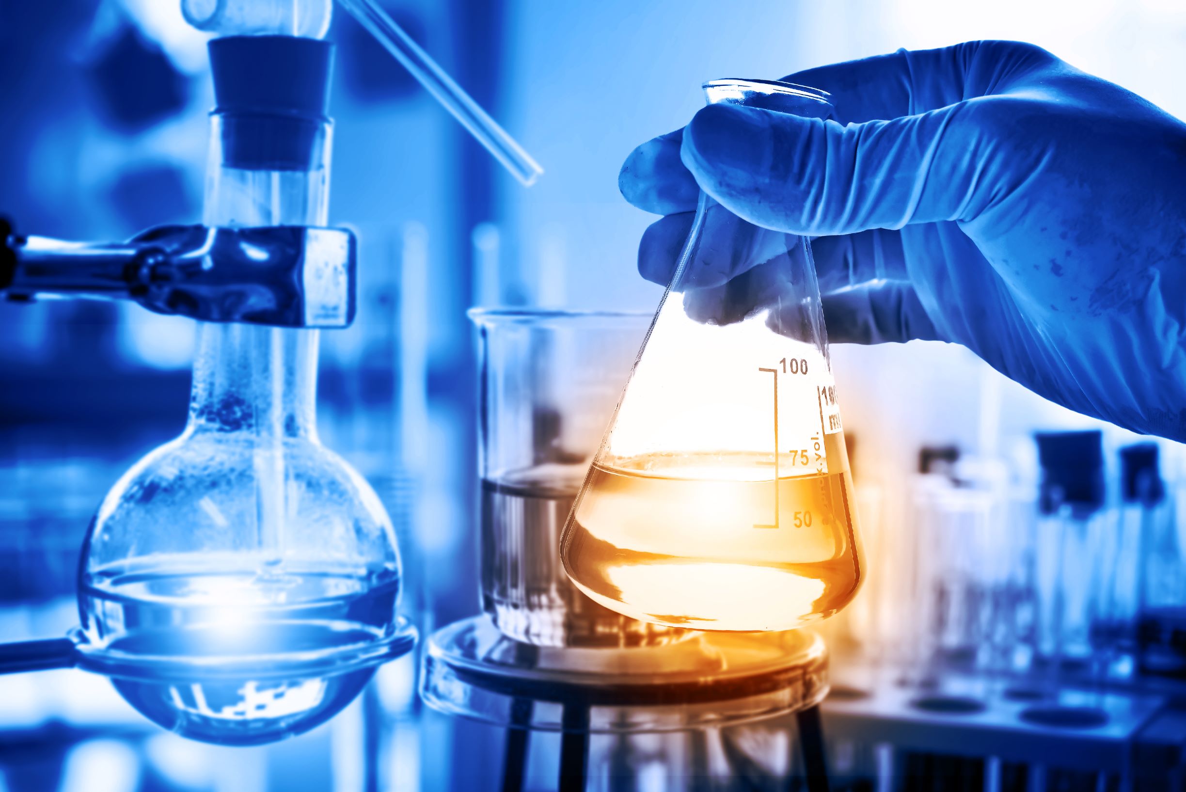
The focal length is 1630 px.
> Roughly how long would you say the round-bottom flask at (245, 477) is (cm)? No need to be exact. Format: JSON
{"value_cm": 17}
> Depth of the round-bottom flask at (245, 477) from the viewer (cm)? No need to be exact. Format: JSON
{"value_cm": 39}
